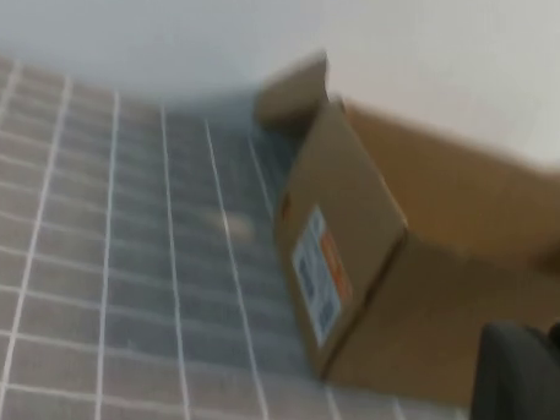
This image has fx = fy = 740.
Is pixel (3, 296) at less than 32 cm from the camera? Reply YES or NO.
=> NO
Find the box. Give the pixel, then the depth in cm.
=> (360, 223), 49 cm
Could you estimate how far pixel (283, 80) is from the camera (cm)? A rough figure will do. Tell me briefly.
=> It's roughly 77 cm from the lens.
